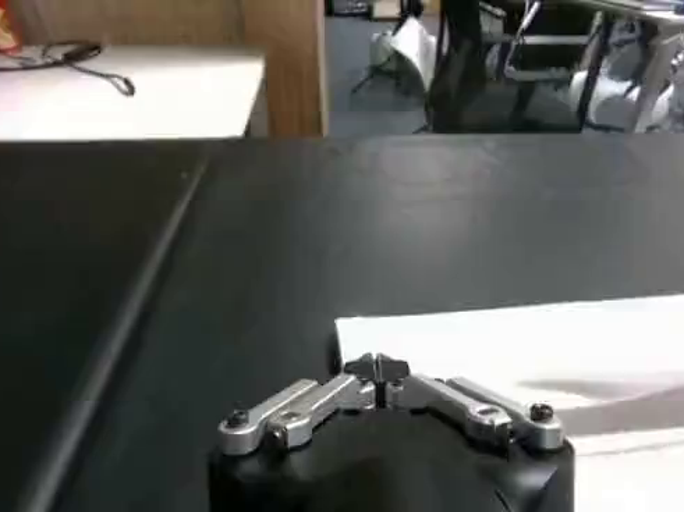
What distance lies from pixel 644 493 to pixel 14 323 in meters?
0.429

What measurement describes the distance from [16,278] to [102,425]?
0.191 metres

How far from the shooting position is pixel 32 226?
46.2 cm

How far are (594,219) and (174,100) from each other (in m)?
0.688

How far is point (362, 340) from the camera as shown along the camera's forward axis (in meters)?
0.327

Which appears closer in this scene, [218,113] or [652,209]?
[652,209]

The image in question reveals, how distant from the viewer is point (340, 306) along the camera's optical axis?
1.208 ft

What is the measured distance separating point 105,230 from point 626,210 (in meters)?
0.537

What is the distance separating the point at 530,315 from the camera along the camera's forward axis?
344 millimetres

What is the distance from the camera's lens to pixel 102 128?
69.9 cm

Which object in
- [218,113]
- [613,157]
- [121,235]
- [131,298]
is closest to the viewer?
[131,298]

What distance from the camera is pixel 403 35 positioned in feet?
10.833

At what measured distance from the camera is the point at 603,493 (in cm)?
23.8

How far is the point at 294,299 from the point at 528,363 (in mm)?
183

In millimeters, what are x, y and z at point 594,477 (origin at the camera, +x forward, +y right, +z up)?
(243, 136, -120)

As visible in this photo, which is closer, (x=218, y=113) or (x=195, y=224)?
(x=195, y=224)

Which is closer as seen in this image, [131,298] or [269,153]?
[131,298]

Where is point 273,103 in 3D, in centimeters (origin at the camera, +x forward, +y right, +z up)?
(119.7, -17.6, 39.6)

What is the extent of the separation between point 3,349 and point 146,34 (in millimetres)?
1181

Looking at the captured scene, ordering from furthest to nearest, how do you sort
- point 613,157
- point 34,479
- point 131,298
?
point 613,157 → point 131,298 → point 34,479

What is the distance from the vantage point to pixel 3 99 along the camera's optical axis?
81.0 centimetres

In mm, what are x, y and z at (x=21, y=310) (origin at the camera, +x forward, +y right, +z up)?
(363, -250, -43)

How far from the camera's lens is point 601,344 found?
0.309 meters
